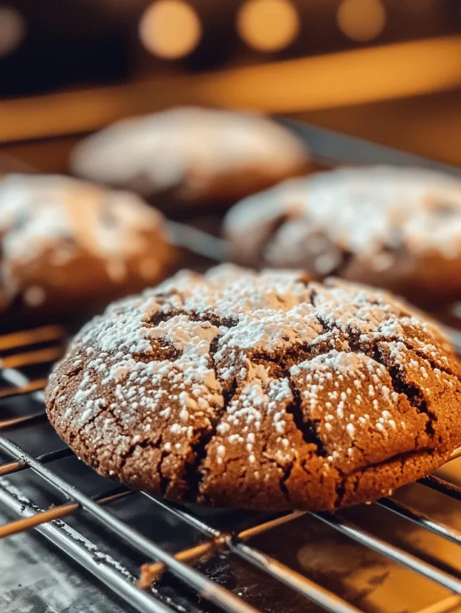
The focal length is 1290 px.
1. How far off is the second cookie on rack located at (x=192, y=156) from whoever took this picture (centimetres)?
About 39.3 cm.
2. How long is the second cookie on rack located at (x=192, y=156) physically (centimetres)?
About 7.3 cm.
